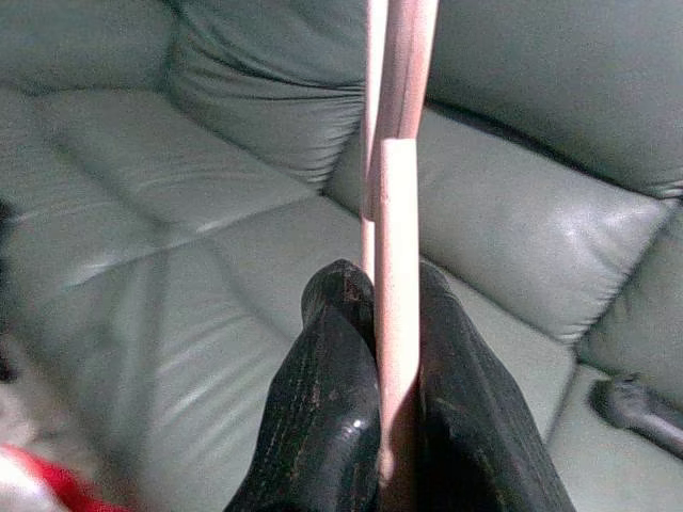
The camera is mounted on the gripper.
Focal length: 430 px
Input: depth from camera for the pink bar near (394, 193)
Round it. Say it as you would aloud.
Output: seven centimetres
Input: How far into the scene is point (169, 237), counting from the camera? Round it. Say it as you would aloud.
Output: fifty-nine centimetres
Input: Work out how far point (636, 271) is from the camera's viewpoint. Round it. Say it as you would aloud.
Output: sixty-two centimetres
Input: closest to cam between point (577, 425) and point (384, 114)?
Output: point (384, 114)
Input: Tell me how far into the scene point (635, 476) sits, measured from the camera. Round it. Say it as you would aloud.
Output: forty-seven centimetres
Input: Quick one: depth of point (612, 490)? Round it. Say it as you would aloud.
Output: forty-six centimetres
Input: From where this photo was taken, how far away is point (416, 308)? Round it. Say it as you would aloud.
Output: seven centimetres
